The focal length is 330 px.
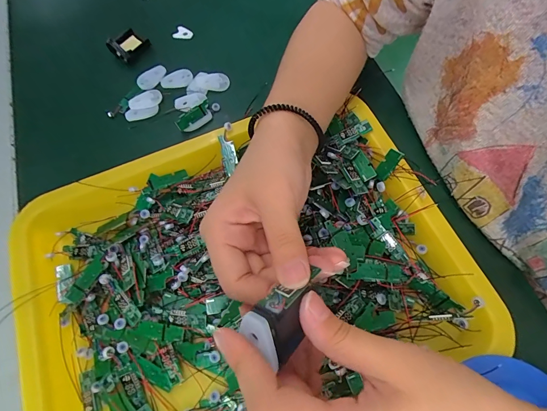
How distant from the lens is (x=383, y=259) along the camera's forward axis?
0.835 ft

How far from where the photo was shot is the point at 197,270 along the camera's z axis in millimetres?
265

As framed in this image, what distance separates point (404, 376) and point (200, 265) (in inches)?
6.75

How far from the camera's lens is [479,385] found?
0.462ft

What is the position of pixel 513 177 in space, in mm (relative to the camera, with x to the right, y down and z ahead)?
(167, -19, 231)

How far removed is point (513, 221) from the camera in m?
0.247

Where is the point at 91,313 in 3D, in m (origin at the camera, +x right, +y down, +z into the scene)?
(-0.146, 0.087, 0.266)

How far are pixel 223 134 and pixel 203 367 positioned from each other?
193 mm

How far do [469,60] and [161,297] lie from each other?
0.929ft

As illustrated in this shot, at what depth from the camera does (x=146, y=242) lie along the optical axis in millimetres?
285

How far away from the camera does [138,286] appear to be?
259mm

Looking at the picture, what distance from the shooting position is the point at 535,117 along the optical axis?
0.203m

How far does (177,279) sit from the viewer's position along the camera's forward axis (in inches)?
10.09

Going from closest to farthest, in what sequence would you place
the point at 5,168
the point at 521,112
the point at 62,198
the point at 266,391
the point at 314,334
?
the point at 266,391, the point at 314,334, the point at 521,112, the point at 62,198, the point at 5,168

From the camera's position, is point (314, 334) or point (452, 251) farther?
point (452, 251)

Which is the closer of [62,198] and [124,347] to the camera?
[124,347]

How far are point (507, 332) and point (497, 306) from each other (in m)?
0.017

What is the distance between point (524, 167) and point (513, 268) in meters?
0.089

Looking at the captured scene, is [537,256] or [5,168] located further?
[5,168]

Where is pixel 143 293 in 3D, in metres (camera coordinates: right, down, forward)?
(-0.101, 0.068, 0.258)

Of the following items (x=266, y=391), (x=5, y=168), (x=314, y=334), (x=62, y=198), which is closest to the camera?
(x=266, y=391)

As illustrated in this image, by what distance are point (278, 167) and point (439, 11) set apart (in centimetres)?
16.4

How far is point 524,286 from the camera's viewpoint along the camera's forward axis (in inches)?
10.12
